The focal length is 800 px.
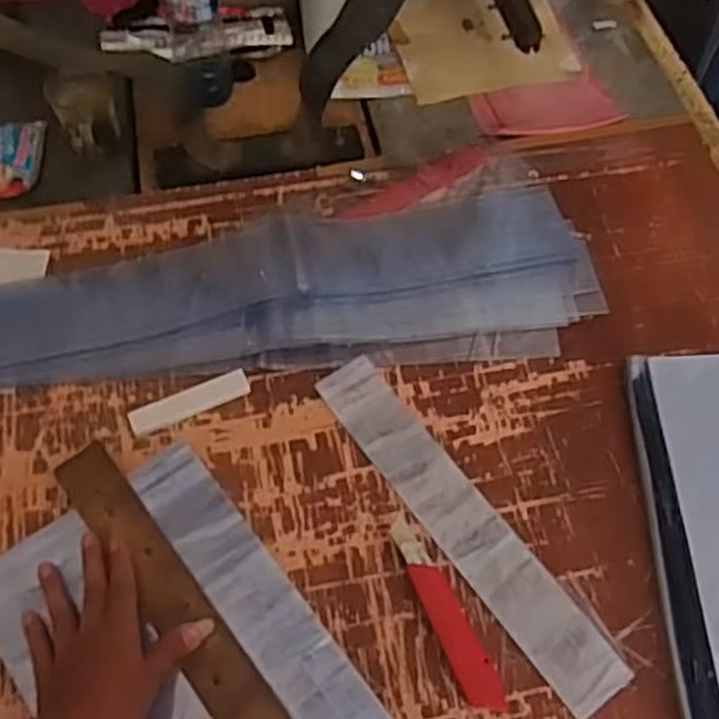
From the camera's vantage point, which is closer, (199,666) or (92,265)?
(199,666)

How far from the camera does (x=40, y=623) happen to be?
2.181 ft

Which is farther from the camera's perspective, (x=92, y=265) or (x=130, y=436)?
(x=92, y=265)

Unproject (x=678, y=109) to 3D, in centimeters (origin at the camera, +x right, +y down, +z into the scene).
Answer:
(41.9, -32.7, 103.5)

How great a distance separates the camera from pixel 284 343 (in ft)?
2.657

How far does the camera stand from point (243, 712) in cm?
63.5

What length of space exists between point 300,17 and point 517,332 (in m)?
0.550

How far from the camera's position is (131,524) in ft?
2.323

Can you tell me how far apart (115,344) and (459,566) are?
400 millimetres

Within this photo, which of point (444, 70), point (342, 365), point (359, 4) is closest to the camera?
point (342, 365)

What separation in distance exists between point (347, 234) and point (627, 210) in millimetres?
323

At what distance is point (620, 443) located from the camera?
756 millimetres

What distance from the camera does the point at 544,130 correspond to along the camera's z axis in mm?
994

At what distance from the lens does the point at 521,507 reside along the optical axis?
0.725m

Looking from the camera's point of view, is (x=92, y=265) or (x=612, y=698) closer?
(x=612, y=698)

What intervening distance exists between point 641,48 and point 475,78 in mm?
250

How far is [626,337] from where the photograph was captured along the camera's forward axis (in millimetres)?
819

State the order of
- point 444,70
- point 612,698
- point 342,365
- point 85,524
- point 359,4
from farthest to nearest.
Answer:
point 444,70
point 359,4
point 342,365
point 85,524
point 612,698

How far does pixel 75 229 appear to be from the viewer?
908 millimetres

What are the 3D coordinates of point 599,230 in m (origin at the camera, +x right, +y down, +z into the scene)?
(0.271, -0.145, 0.893)

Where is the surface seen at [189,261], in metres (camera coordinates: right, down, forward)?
(-0.179, -0.104, 0.871)

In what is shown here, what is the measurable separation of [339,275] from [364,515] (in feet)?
0.834

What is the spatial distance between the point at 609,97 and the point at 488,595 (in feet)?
2.246
